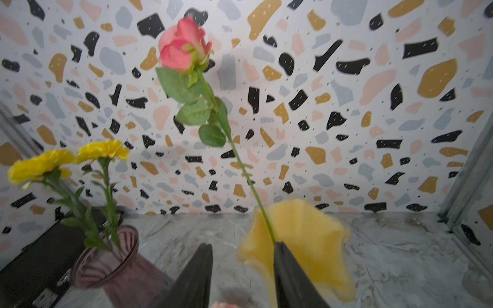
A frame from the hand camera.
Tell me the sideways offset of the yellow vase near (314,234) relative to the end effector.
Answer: Right by 4.3 inches
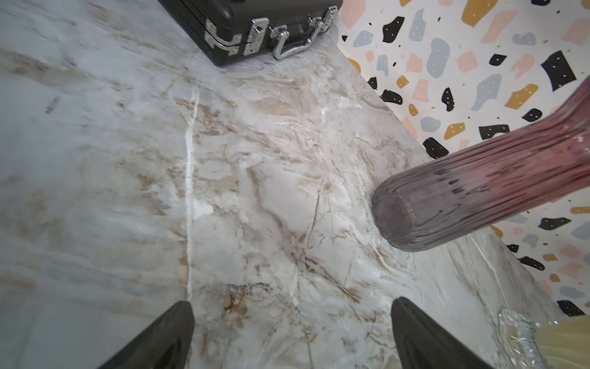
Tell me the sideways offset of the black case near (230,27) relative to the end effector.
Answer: Left by 2.5 inches
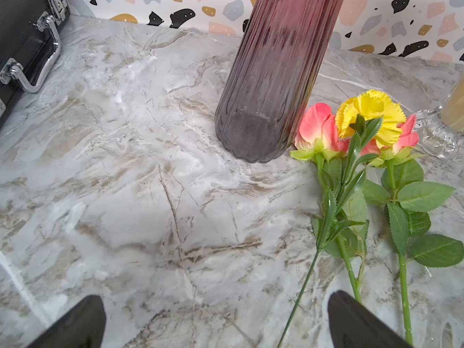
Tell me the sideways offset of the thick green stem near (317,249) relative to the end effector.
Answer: Right by 4.1 inches
